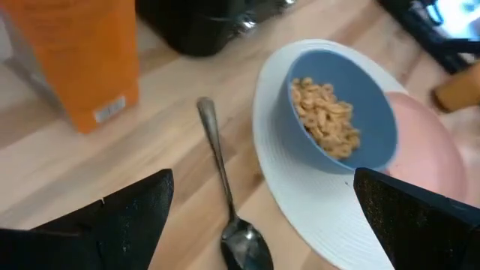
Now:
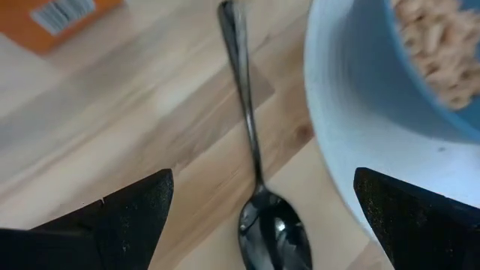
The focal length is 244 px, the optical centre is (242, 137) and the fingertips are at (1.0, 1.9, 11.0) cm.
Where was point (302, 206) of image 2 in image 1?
[262, 228]
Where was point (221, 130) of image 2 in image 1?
[204, 178]
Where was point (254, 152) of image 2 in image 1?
[227, 192]
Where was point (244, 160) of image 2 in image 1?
[221, 198]
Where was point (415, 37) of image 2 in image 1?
[313, 117]
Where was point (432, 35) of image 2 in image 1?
[321, 116]
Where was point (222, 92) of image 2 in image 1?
[203, 154]
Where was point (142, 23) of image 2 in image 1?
[149, 114]
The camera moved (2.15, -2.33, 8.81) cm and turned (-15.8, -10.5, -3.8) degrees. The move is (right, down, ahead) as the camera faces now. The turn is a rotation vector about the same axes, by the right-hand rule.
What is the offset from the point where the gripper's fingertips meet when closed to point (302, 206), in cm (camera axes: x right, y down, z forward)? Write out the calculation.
Same point in image 1: (262, 228)
Lens distortion: small
Without the rotation = (262, 228) rotated by (15.8, 10.5, 3.8) degrees = (302, 161)
Shift in y = 161 - 206 = -45 px
Pixels from centre = 161 - 137 = 24 px
Depth = (focal length * move down - pixels from centre * move ahead) / shift = (244 * (-2.33) - 24 * 8.81) / (-45) = (-568.52 - 211.44) / (-45) = -779.96 / (-45) = 17.3 cm
Right of the camera = (x - centre x) * depth / focal length = (302 - 242) * 17.3 / 244 = 4.3 cm
Down from the camera = (y - centre y) * depth / focal length = (206 - 137) * 17.3 / 244 = 4.9 cm
Offset = (right, down, depth) - fingertips = (4.3, 4.9, 17.3) - (1.0, 1.9, 11.0) = (3.3, 3.0, 6.3) cm
Would the fingertips close on that exact spot? no
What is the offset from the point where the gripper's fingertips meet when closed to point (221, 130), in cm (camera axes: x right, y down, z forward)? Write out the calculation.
Same point in image 1: (204, 178)
Lens distortion: small
Without the rotation = (204, 178) rotated by (15.8, 10.5, 3.8) degrees = (249, 109)
Shift in x = 249 - 221 = 28 px
Pixels from centre = 249 - 242 = 7 px
Depth = (focal length * move right - pixels from centre * move ahead) / shift = (244 * 2.15 - 7 * 8.81) / 28 = (524.6 - 61.67) / 28 = 462.93 / 28 = 16.5 cm
Right of the camera = (x - centre x) * depth / focal length = (221 - 242) * 16.5 / 244 = -1.4 cm
Down from the camera = (y - centre y) * depth / focal length = (130 - 137) * 16.5 / 244 = -0.5 cm
Offset = (right, down, depth) - fingertips = (-1.4, -0.5, 16.5) - (1.0, 1.9, 11.0) = (-2.4, -2.4, 5.5) cm
Would the fingertips close on that exact spot? no
